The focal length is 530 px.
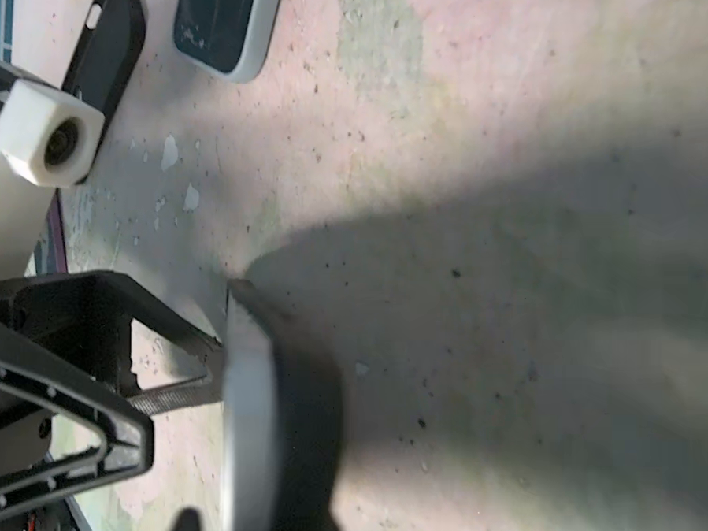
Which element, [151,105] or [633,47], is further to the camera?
[151,105]

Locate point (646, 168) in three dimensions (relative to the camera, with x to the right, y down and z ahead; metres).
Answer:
(0.056, -0.019, 0.120)

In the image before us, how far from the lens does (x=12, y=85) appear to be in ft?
0.492

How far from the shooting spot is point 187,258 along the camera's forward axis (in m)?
0.254

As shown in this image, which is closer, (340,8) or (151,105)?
(340,8)

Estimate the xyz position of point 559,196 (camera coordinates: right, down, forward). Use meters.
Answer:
(0.044, -0.015, 0.131)

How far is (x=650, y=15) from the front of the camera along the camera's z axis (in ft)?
0.387

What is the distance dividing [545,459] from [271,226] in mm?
116

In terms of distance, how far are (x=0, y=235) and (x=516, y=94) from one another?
17.1 centimetres

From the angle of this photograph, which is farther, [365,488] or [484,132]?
[365,488]

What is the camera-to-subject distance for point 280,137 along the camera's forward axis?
201 millimetres

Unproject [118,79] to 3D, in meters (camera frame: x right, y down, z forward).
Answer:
(-0.148, -0.109, 0.306)

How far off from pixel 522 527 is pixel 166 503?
0.653ft

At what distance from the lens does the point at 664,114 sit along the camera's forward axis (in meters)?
0.117

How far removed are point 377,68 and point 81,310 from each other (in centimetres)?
14.2

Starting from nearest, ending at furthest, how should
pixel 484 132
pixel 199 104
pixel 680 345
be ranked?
pixel 680 345 < pixel 484 132 < pixel 199 104

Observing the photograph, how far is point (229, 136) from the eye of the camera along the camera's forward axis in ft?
0.745

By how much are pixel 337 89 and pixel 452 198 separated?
58mm

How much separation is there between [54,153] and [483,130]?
0.443 ft

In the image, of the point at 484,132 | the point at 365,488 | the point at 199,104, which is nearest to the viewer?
the point at 484,132

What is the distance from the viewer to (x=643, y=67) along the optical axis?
119mm

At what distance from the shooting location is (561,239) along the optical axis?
0.131 metres

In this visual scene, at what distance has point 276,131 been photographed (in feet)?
0.666
